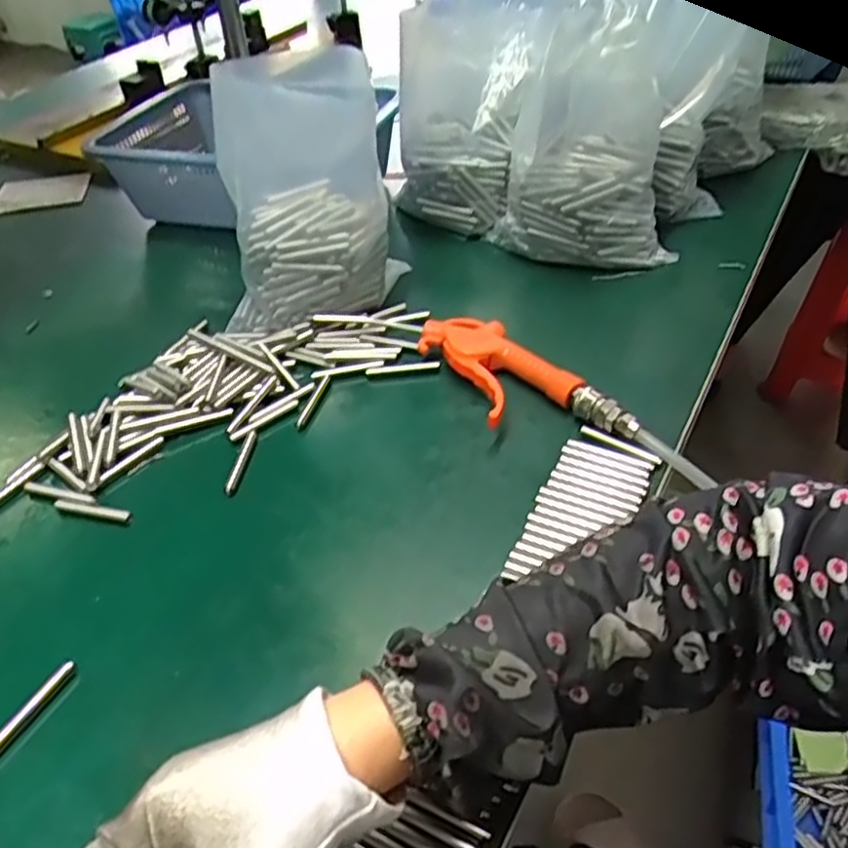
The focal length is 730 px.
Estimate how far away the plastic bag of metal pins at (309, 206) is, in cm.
61.1
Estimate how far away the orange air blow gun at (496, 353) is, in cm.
53.3
